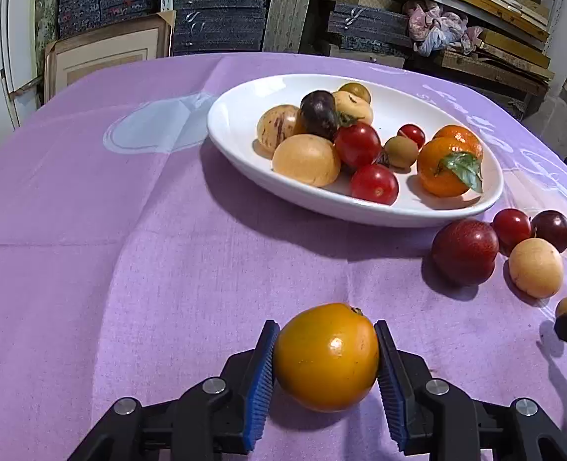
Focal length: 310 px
The estimated depth of point 543,114 from the camera is 116.7 cm.
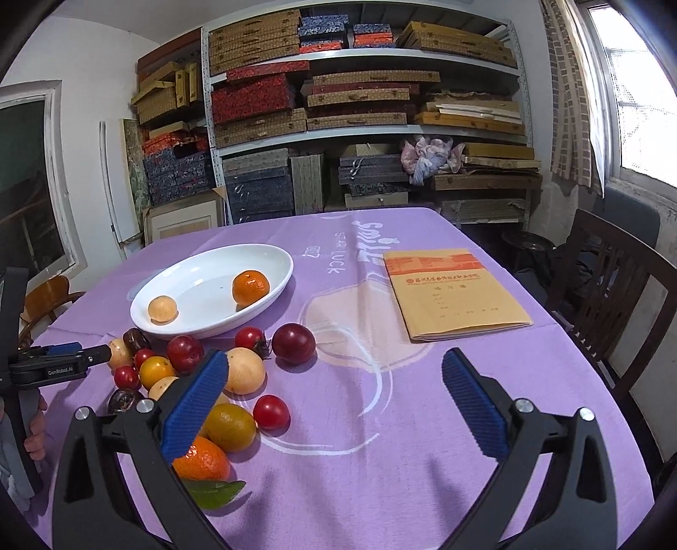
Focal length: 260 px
The estimated depth of point 232,475 from the camera is 13.5 cm.
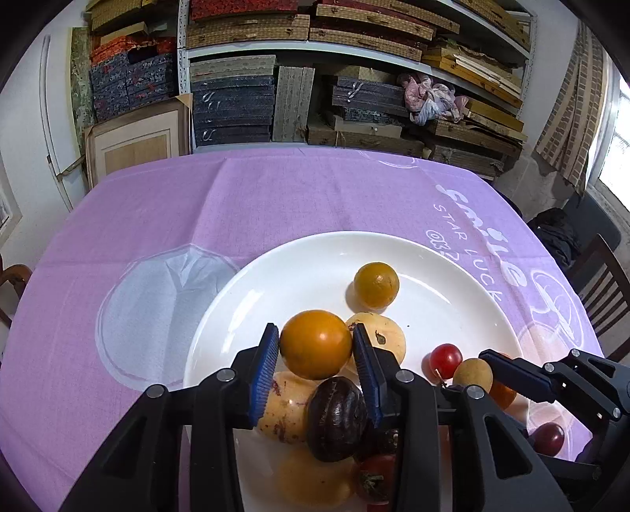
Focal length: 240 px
The estimated depth of point 413,275 from the camera is 21.2 cm.
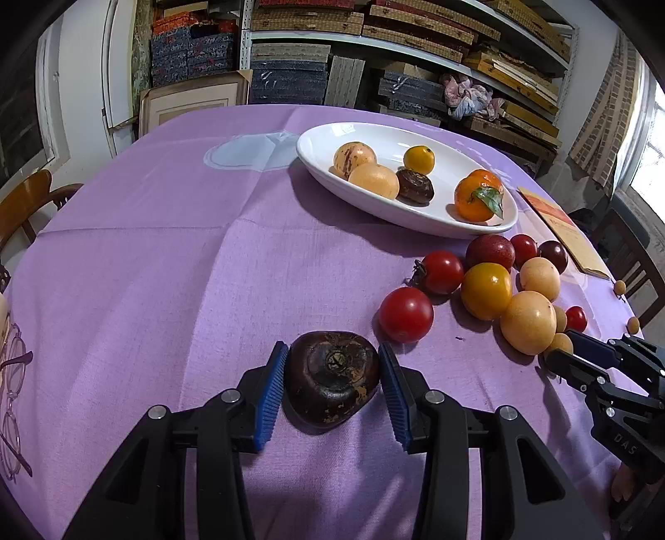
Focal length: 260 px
The estimated depth of point 445,184 from the camera is 27.9 cm.
